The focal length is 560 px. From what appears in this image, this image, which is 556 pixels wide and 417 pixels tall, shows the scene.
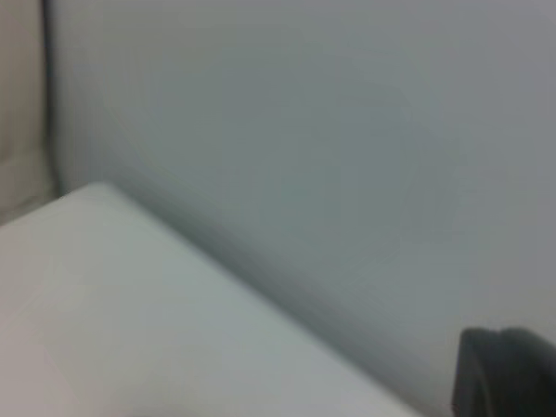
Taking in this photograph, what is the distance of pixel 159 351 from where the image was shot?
25.05 inches

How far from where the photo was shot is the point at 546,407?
9.2cm

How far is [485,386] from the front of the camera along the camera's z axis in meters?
0.104

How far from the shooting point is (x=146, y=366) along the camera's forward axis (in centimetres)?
62.1

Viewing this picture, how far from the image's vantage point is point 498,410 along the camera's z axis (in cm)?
9.3

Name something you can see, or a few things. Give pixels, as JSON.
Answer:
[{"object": "table", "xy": [123, 305]}]

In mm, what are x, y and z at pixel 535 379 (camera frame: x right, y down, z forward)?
(46, 30, 101)

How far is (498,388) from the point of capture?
98 millimetres

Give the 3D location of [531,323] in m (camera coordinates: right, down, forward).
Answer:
(0.225, 0.103, 0.506)

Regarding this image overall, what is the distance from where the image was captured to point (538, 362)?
0.351 feet

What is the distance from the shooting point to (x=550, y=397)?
0.317 ft
